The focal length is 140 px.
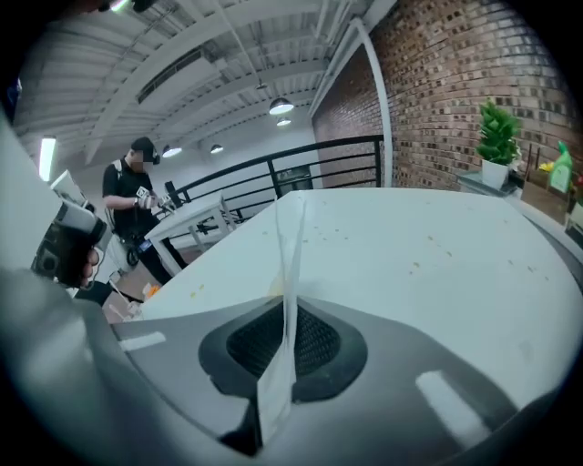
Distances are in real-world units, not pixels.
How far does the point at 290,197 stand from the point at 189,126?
5.386 metres

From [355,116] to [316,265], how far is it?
291.1 centimetres

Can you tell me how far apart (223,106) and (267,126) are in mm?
2430

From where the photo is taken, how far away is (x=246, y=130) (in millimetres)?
5065

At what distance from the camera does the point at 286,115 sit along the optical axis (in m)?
4.991

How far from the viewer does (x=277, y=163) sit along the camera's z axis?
5.657 meters

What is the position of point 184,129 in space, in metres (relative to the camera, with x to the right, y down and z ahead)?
(-3.474, -3.268, 3.360)

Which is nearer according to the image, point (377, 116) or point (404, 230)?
point (404, 230)

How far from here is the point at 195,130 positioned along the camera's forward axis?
3.839 m

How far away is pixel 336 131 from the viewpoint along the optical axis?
302.6 cm

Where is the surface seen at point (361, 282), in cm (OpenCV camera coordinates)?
(8.8, 6.7, 14.8)

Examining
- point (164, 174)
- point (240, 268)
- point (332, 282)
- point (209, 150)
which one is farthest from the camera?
point (209, 150)

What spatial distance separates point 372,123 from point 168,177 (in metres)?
6.420

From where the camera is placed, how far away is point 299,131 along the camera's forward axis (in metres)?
5.443

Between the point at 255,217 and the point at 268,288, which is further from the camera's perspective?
the point at 255,217

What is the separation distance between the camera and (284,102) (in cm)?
211.8

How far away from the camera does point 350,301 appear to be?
0.132m
